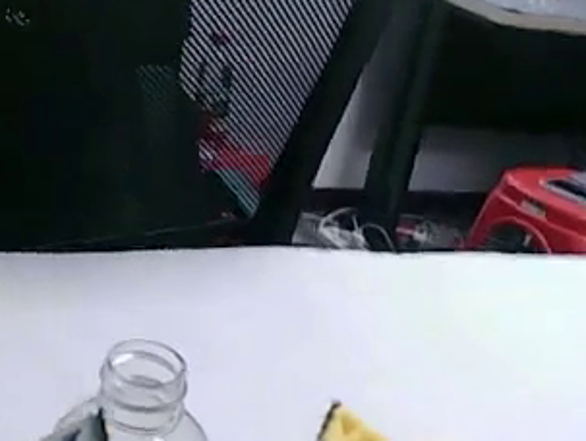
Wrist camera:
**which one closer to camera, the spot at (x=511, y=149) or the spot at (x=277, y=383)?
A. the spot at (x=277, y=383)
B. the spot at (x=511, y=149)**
A

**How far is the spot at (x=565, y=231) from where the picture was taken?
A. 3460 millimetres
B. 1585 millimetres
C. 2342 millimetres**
B

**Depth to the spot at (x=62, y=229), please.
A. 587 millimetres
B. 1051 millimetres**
A

